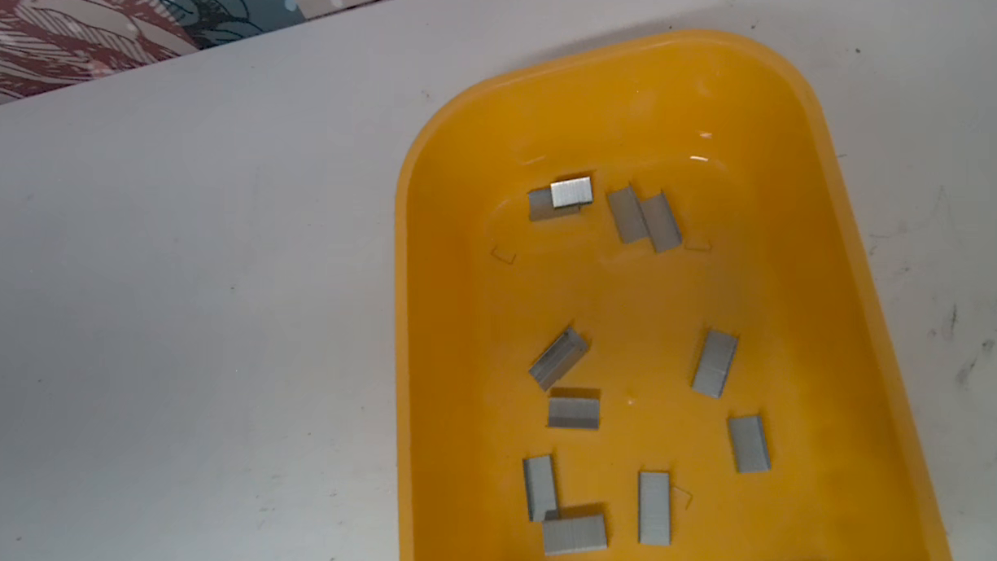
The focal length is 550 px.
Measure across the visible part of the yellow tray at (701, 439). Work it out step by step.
Real span ≈ 16.3 cm
Edge pixels: (400, 517), (902, 388)
Span in the image = √((902 - 400)² + (517 - 388)²) = 518 px
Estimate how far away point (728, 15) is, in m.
0.29
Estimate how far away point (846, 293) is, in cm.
18.2
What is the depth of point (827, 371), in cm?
20.1
